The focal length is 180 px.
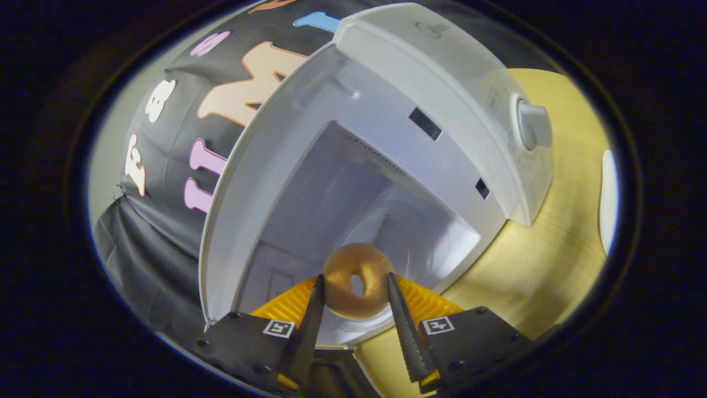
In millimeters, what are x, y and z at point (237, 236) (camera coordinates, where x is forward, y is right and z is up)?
(90, -72, -24)

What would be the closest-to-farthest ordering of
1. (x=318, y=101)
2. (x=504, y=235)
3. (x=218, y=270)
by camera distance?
(x=318, y=101) < (x=218, y=270) < (x=504, y=235)

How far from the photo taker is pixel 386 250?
0.245 m

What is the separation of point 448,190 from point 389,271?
87mm

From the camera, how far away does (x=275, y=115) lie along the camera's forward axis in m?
0.069

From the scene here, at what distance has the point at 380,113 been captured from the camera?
80 millimetres

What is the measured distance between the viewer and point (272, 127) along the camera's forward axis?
0.235ft

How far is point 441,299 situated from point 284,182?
4.66 inches

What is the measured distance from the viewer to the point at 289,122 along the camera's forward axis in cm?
7.3

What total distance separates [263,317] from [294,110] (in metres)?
0.119

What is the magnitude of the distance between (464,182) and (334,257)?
0.121m

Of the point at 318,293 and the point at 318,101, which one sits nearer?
the point at 318,101

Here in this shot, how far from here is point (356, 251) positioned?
0.140 metres

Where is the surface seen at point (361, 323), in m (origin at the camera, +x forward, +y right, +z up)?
(0.192, 0.009, -0.190)

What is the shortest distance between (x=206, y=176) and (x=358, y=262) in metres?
0.621

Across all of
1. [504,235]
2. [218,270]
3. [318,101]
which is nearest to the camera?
[318,101]

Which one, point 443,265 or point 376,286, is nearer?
point 376,286

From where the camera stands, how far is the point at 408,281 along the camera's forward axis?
11.9 centimetres

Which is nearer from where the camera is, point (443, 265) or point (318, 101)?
point (318, 101)

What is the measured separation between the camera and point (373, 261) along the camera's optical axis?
13.6cm

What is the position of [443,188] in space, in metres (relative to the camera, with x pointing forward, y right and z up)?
(0.111, 0.061, 0.011)

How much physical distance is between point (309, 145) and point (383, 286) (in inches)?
4.80

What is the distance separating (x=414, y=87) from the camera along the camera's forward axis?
0.222 ft
